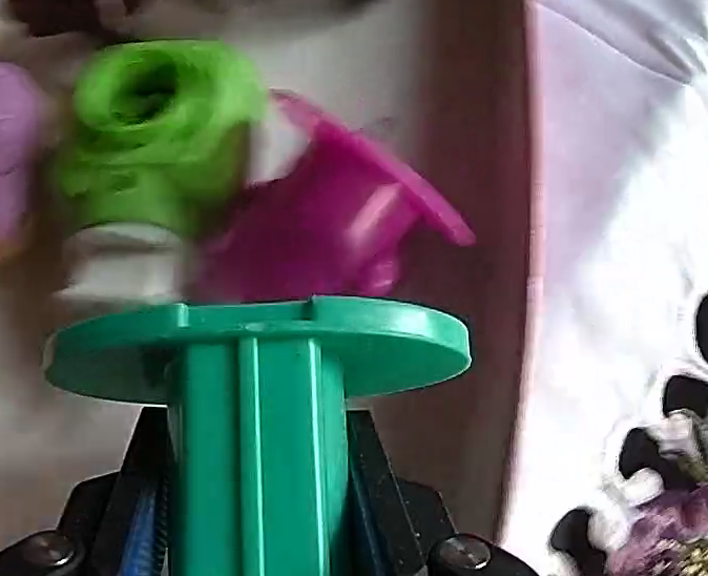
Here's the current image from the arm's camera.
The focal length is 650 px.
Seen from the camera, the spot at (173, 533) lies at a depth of 8.9 cm.
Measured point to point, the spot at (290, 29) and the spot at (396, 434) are 13.5 cm apart.
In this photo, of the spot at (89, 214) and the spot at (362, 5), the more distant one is the spot at (362, 5).
